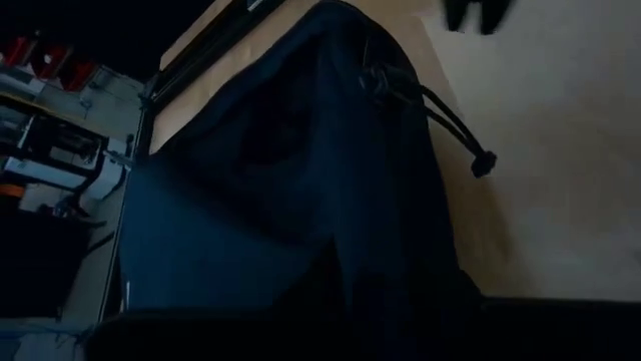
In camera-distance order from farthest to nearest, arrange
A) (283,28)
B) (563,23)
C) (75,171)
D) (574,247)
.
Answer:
1. (75,171)
2. (283,28)
3. (563,23)
4. (574,247)

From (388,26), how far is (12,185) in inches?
153.47

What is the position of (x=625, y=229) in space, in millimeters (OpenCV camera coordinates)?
(152, 23, 161)

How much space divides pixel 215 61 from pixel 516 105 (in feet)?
1.475

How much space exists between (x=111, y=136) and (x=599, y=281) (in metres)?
3.865

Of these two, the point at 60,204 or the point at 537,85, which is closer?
the point at 537,85

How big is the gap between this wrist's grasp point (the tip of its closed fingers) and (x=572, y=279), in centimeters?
13.6

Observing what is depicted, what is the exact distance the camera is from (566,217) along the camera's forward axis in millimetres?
177

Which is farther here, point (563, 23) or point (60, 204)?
point (60, 204)

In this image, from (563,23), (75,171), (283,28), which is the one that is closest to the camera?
(563,23)

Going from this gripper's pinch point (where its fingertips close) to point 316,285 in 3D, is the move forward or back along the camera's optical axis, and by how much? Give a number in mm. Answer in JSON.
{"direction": "back", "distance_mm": 45}

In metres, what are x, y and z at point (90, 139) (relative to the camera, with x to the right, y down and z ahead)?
(-2.267, -0.424, 3.134)

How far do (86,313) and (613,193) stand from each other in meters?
3.372

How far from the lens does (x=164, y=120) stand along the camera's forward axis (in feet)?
1.856

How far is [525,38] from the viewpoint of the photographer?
22.1 centimetres

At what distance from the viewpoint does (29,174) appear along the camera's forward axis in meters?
2.822

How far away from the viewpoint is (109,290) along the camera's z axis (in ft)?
1.468

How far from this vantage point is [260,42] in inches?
17.47

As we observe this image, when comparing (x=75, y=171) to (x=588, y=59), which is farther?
(x=75, y=171)

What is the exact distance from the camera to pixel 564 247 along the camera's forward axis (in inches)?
6.83

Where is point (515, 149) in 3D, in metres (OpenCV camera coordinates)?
(0.122, -0.021, 0.204)

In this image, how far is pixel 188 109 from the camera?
1.703 feet

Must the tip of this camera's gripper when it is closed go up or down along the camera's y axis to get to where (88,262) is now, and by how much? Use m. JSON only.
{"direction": "down", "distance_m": 0.707}

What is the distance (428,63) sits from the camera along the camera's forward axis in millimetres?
263

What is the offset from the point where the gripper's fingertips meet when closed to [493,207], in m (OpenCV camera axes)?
(0.097, -0.004, 0.093)

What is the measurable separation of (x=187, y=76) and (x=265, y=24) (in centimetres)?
18.5

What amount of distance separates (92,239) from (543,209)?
3.759 meters
